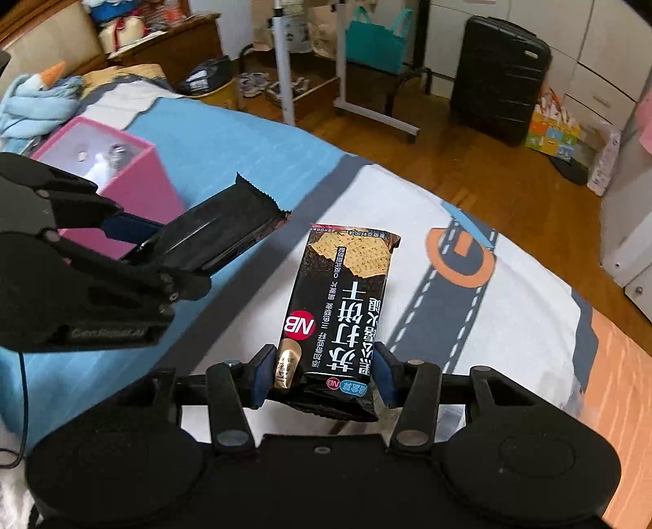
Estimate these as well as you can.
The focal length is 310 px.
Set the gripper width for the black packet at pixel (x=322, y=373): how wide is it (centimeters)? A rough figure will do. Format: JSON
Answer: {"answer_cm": 5}
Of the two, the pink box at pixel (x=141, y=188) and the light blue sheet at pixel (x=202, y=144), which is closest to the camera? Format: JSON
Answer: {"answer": "pink box"}
